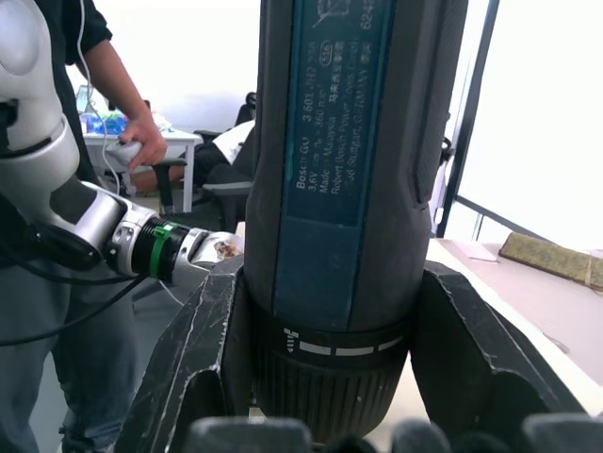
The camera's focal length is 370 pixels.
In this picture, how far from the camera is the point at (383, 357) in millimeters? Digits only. 76
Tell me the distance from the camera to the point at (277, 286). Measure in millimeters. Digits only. 72
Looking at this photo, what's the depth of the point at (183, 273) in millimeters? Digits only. 342
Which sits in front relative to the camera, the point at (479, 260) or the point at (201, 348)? point at (201, 348)
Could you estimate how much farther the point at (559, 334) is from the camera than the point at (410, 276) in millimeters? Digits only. 385
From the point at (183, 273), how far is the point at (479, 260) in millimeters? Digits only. 535
